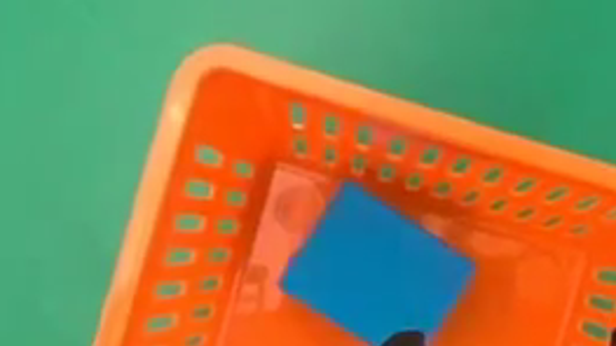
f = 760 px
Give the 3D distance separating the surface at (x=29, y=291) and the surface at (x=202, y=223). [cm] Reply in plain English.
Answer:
The Euclidean distance from the surface at (x=29, y=291) to the surface at (x=202, y=223) measures 6.2cm.
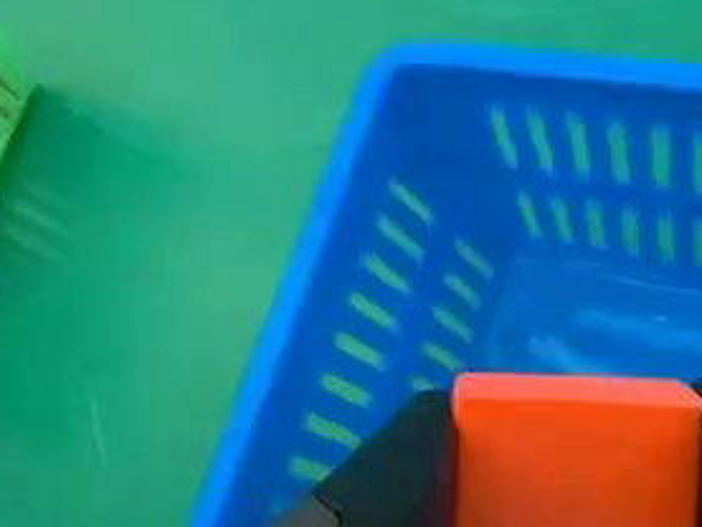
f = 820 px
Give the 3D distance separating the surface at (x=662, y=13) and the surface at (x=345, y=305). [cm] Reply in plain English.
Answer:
The Euclidean distance from the surface at (x=662, y=13) to the surface at (x=345, y=305) measures 11.7cm.
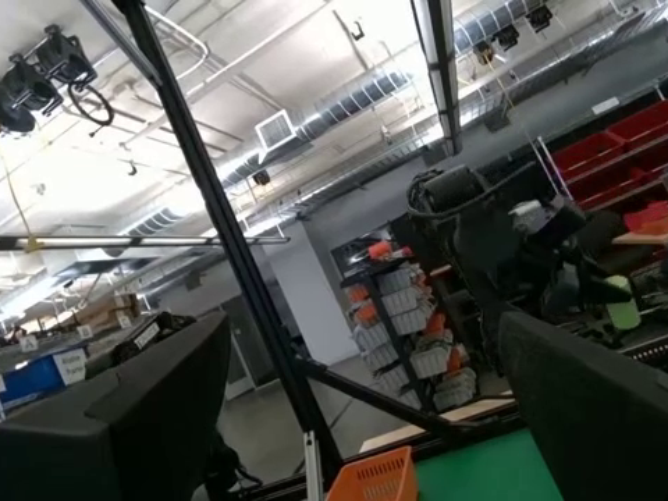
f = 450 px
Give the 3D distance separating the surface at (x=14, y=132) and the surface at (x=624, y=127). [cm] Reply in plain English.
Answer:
The Euclidean distance from the surface at (x=14, y=132) to the surface at (x=624, y=127) measures 424.5cm.
